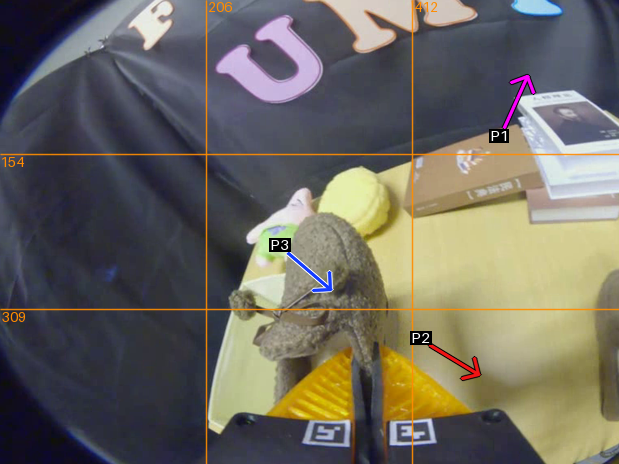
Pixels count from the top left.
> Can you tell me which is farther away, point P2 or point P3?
point P2
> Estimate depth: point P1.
roughly 15.6 inches
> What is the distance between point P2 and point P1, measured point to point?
roughly 30.8 inches
